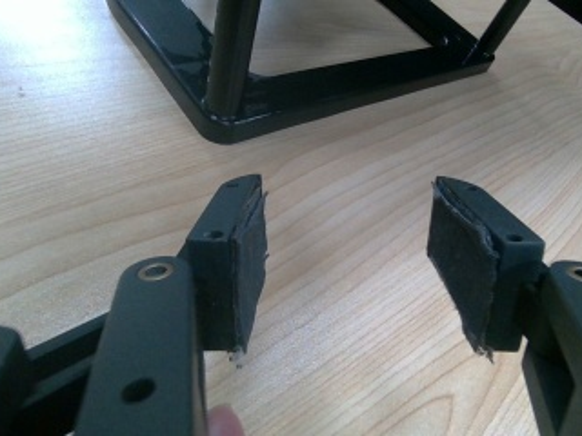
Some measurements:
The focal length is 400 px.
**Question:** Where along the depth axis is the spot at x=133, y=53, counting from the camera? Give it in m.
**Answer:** around 0.217 m

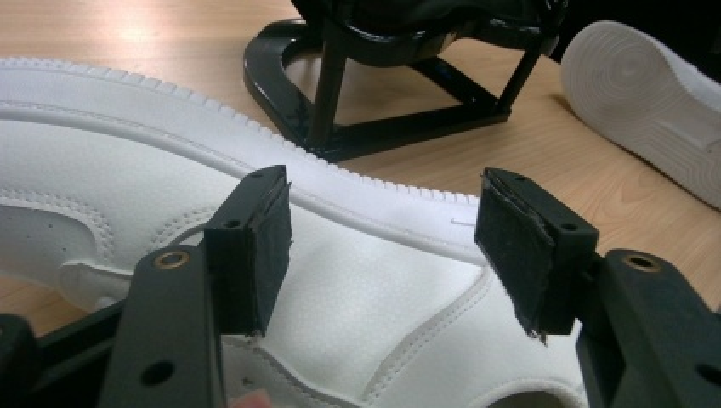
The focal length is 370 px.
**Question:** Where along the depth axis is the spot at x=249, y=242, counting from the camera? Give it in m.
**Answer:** around 0.070 m

